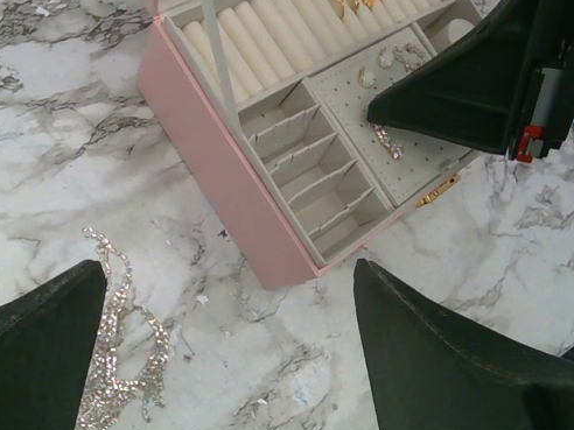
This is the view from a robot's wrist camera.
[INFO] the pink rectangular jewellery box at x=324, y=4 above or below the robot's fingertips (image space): Above.
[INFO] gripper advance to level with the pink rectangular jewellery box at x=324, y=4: 24.4 cm.
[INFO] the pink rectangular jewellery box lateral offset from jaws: Right by 5.9 cm.
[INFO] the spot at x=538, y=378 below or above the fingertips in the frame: Below.
